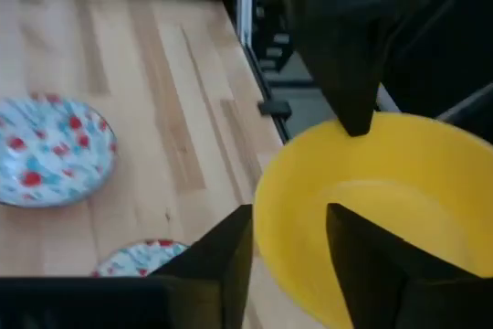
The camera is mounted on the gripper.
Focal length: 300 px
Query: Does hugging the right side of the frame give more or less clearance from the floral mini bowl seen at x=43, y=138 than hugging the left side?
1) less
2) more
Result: 2
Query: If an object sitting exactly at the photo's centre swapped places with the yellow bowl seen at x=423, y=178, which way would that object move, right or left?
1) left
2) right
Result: 2
